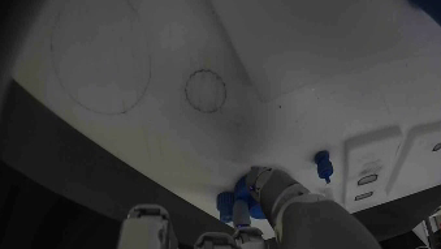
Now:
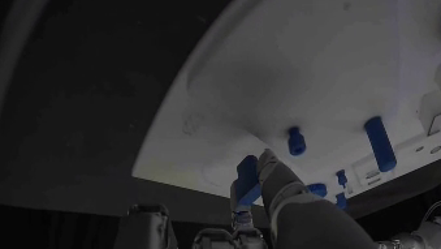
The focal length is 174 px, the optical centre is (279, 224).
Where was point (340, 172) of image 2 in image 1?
[318, 157]
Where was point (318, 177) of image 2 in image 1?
[278, 157]
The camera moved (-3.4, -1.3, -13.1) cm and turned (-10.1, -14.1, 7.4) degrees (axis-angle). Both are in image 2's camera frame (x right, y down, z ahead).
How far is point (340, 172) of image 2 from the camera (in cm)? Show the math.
Same point in image 1: (318, 157)
Lens distortion: too large to triangulate
Estimated depth: about 25.1 cm
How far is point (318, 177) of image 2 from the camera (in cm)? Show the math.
Same point in image 1: (278, 157)
Lens distortion: too large to triangulate
Estimated depth: about 25.7 cm
